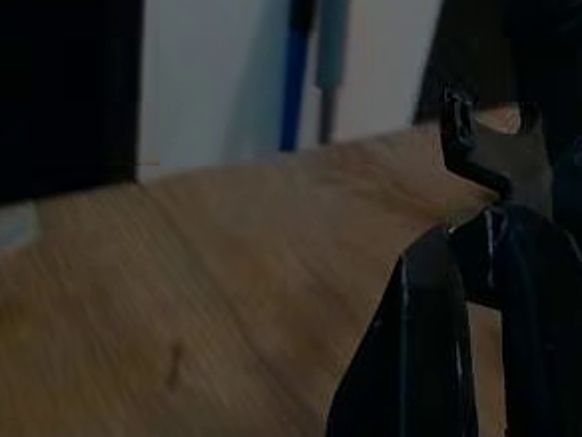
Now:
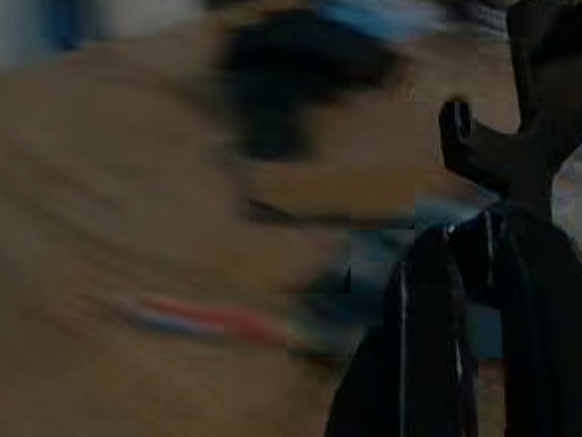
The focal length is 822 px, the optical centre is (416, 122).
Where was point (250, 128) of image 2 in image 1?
hidden
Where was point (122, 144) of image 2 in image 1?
hidden
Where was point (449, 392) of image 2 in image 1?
on the gripper
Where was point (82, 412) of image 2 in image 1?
out of view
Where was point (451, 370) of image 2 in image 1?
on the gripper
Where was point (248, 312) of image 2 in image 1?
out of view
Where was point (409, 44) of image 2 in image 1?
out of view
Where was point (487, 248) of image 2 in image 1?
on the gripper
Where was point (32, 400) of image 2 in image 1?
out of view
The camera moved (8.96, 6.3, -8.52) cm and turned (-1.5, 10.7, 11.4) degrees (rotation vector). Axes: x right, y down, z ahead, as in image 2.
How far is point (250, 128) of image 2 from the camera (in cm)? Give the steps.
In image 1: hidden, so can't triangulate
Depth: about 42.1 cm
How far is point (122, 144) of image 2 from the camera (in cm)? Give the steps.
In image 1: hidden, so can't triangulate
Depth: about 39.8 cm
